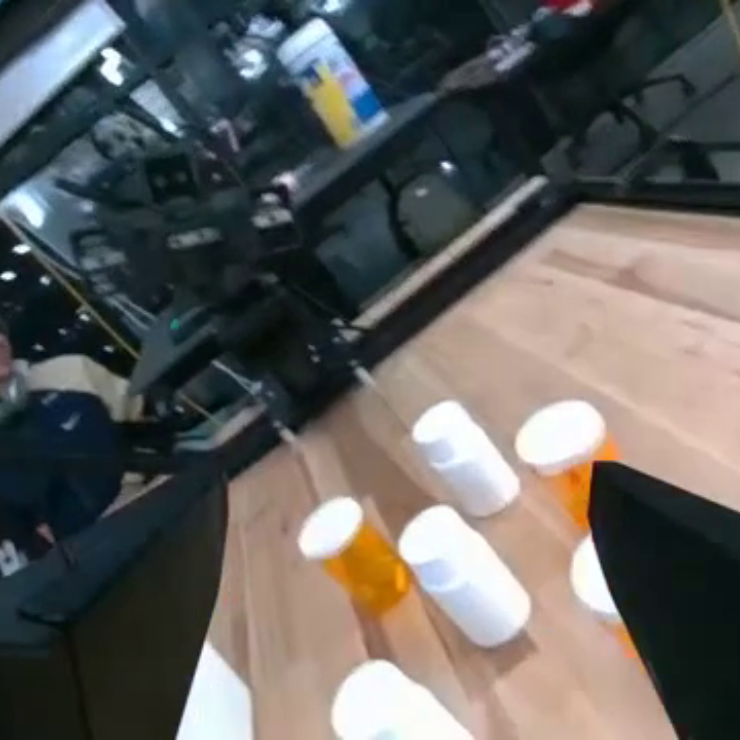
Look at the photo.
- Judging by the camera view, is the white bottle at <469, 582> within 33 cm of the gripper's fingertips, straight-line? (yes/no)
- Yes
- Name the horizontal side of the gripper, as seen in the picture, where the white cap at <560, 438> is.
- Right
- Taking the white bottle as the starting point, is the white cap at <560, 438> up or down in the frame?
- Up
